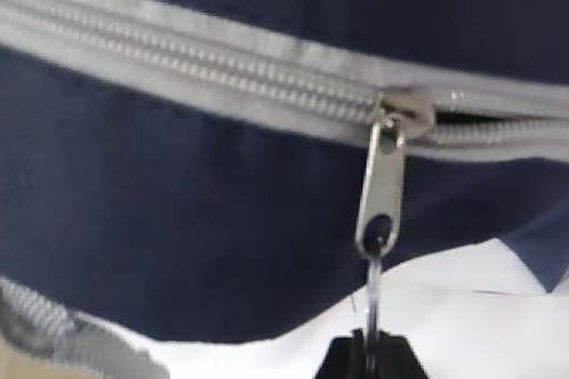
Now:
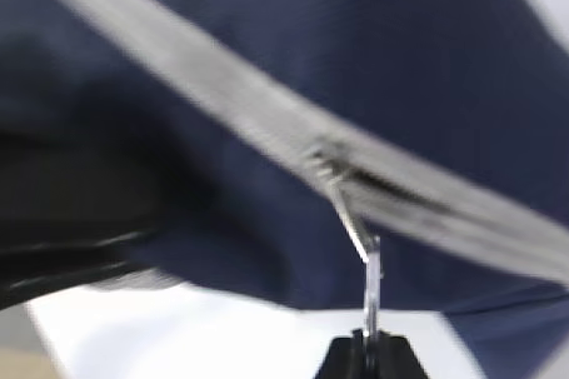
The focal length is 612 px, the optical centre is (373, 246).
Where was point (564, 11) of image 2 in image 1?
out of view
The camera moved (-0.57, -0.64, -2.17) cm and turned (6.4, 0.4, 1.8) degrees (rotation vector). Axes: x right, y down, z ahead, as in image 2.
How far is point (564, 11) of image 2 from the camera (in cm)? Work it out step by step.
Same point in image 1: out of view, so can't triangulate
Depth ≈ 34.0 cm
